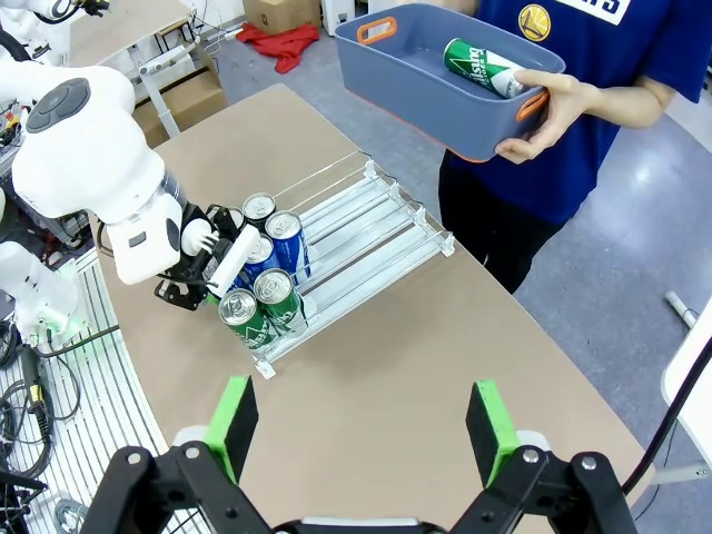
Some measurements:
Where along the depth axis is the rack located at column 369, row 234, counting from the camera? A rough figure will do.
=> 70 centimeters
Where along the depth axis is the blue can located at column 285, row 230, counting from the camera? A rough figure will do.
=> 55 centimeters
Where along the depth axis is the green can located at column 481, row 66, counting from the camera? A rough figure will do.
=> 47 centimeters
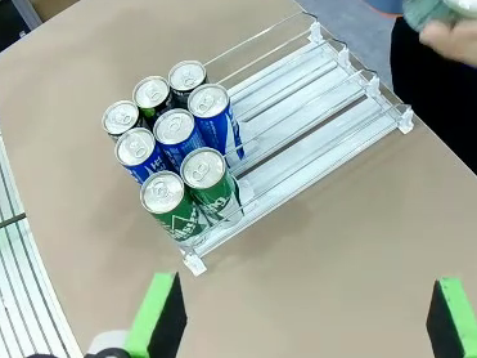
Where along the depth axis is the rack located at column 309, row 108, counting from the camera? A rough figure will do.
=> 70 centimeters
Where along the depth axis is the green can located at column 206, row 175, counting from the camera? A rough figure will do.
=> 50 centimeters
Where along the depth axis is the blue can located at column 138, row 152, counting from the camera? A rough figure will do.
=> 52 centimeters
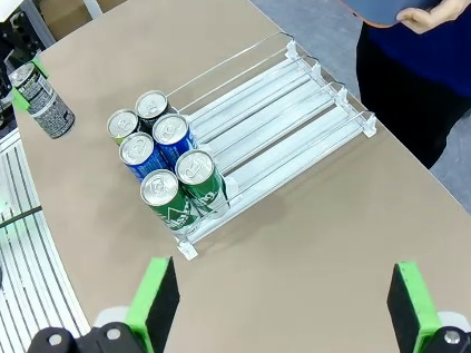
Where along the depth axis is the rack located at column 271, row 114, counting from the camera? A rough figure will do.
=> 71 centimeters
Where along the depth axis is the green can located at column 162, row 193, counting from the camera? A rough figure will do.
=> 49 centimeters
Where along the depth axis is the blue can located at column 139, row 153, counting from the camera? A rough figure will do.
=> 52 centimeters
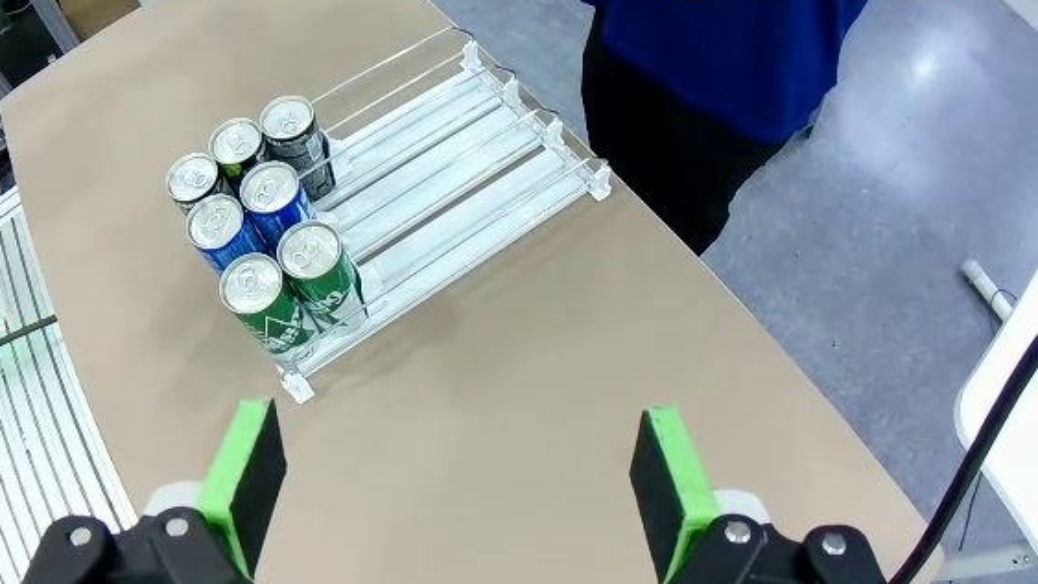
Where along the depth axis is the green can located at column 323, row 275, counting from the camera? A rough figure will do.
=> 50 centimeters
Where along the depth axis is the rack located at column 450, row 159, counting from the camera? A rough figure will do.
=> 71 centimeters
Where along the depth axis is the blue can located at column 220, row 229, counting from the camera? A rough figure will do.
=> 52 centimeters
